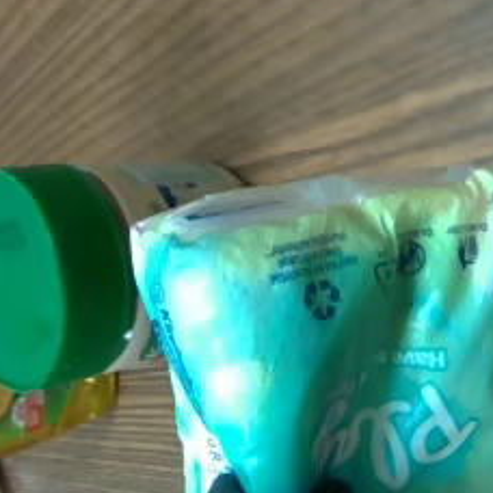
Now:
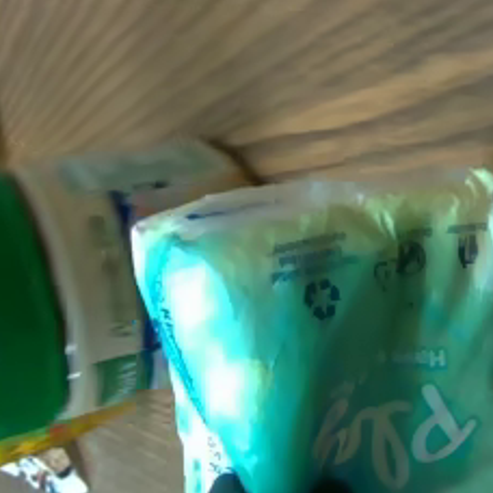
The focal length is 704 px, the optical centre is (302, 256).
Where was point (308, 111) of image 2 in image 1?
[304, 134]
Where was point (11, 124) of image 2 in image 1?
out of view
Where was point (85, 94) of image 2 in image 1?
[68, 136]
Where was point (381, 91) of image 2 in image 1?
[367, 117]
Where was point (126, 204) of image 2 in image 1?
[173, 195]
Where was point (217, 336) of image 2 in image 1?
moved
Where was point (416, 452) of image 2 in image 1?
moved
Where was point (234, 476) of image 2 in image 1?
on the gripper
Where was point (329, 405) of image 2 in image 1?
moved
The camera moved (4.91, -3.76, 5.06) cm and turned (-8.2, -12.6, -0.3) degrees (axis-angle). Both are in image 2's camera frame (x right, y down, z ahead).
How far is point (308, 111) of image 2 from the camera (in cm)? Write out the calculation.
Same point in image 1: (304, 134)
Lens distortion: small
With the camera's turn undone = (304, 134) rotated by (8.2, 12.6, 0.3) degrees = (466, 22)
Disparity in x = 466 - 308 = 158 px
Pixels from centre = 466 - 302 = 164 px
Depth = (focal length × move right - pixels from centre × move ahead) / disparity = (704 × 4.91 - 164 × 5.06) / 158 = (3456.64 - 829.84) / 158 = 2626.8 / 158 = 16.6 cm
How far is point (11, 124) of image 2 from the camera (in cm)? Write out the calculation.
Same point in image 1: out of view, so can't triangulate
Depth by eye ≈ 36.0 cm
